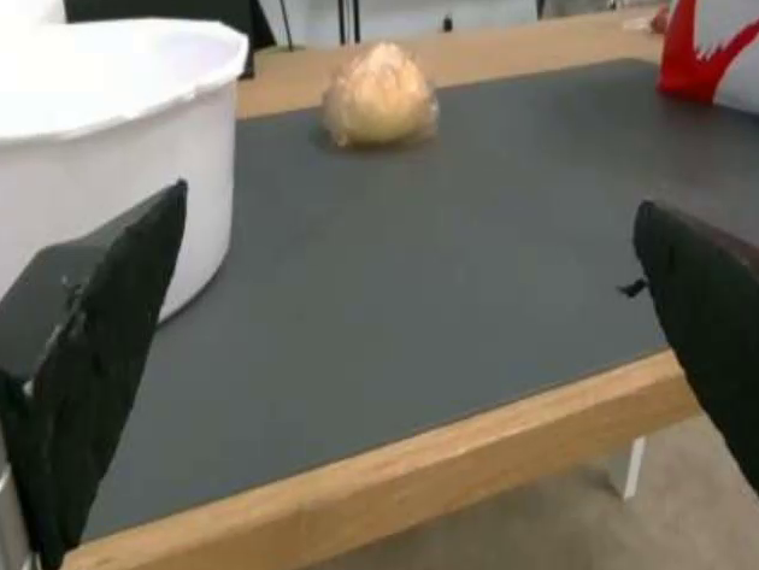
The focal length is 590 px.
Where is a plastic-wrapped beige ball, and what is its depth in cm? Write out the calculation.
Position in the image: (377, 100)
Edge pixels: (324, 108), (429, 84)
Apparent span = sqrt((429 - 324)^2 + (108 - 84)^2) = 108 px
Real span: about 9.0 cm
Distance from the camera = focal length * real span / apparent span = 590 * 9.0 / 108 = 49.2 cm
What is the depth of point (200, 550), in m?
0.213
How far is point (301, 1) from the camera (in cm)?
304.5
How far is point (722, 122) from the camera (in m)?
0.529
